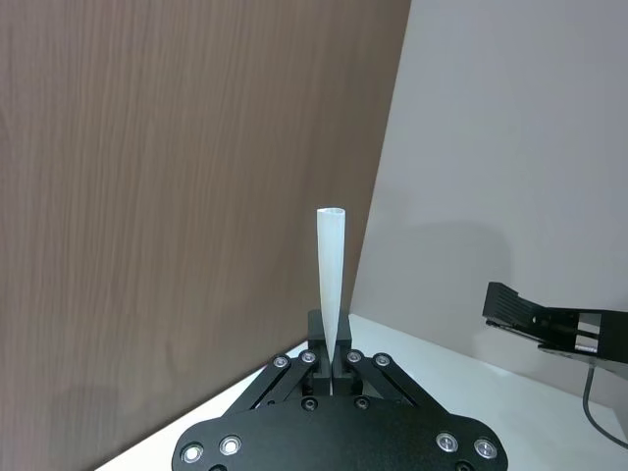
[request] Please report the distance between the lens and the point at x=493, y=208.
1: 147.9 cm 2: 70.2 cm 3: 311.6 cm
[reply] 2
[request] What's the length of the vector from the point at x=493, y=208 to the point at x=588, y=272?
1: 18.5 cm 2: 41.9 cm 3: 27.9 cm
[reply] 1
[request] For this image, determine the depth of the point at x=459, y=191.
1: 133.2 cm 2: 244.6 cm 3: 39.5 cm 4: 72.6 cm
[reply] 4
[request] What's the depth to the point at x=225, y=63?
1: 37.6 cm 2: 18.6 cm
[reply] 1
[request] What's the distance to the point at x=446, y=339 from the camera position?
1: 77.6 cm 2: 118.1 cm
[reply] 1
